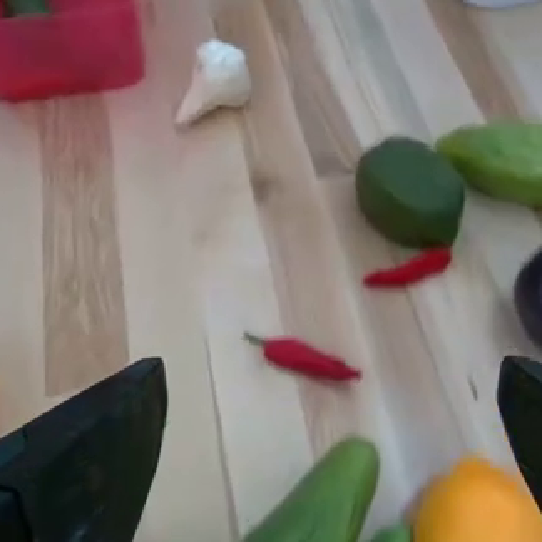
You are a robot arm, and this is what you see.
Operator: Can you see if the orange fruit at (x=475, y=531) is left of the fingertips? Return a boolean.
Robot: false
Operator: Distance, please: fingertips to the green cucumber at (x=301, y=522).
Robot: 14.7 cm
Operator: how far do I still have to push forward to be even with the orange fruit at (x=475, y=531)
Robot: 7.4 cm
